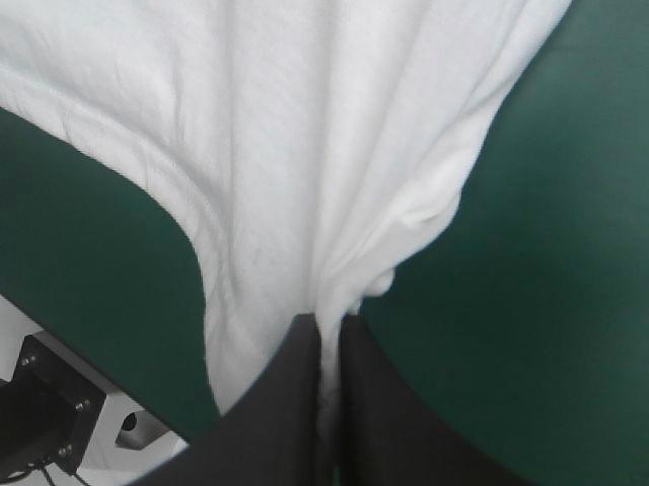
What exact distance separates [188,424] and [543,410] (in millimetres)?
139

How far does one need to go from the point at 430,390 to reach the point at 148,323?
0.383 ft

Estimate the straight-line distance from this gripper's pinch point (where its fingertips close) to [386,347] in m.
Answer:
0.057

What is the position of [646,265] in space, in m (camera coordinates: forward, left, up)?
(0.141, -0.090, -0.013)

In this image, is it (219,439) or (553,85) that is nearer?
(219,439)

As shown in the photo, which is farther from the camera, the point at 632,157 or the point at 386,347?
the point at 386,347

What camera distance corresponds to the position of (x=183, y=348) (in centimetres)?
20.6

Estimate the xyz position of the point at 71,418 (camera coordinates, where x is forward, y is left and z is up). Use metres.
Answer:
(0.335, 0.167, -0.132)

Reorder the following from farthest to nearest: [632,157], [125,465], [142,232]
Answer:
1. [125,465]
2. [142,232]
3. [632,157]

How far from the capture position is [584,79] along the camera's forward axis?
139 millimetres

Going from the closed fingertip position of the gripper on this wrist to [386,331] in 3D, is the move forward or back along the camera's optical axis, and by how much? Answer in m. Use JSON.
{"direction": "forward", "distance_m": 0.051}

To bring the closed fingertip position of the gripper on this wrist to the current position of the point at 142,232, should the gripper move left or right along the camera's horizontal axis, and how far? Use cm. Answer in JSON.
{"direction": "left", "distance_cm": 7.4}

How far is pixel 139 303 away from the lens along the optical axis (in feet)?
0.689

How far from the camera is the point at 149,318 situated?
0.209 metres

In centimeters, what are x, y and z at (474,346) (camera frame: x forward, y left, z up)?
(16.3, -4.9, -4.1)

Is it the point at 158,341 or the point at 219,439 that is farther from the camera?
the point at 158,341

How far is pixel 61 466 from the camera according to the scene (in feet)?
1.152

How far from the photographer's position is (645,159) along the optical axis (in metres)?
0.137

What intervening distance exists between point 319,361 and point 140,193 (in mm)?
129

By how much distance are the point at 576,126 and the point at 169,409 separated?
0.615ft

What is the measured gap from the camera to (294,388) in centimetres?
8.5

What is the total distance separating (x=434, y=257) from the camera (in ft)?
0.534

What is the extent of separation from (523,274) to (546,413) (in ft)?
0.149

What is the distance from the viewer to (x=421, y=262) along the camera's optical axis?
0.165m

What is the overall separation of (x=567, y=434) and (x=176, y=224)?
6.02 inches

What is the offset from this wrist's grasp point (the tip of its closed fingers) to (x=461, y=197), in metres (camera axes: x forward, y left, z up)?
(0.034, -0.042, 0.039)

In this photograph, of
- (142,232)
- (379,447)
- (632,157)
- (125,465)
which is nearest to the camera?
(379,447)
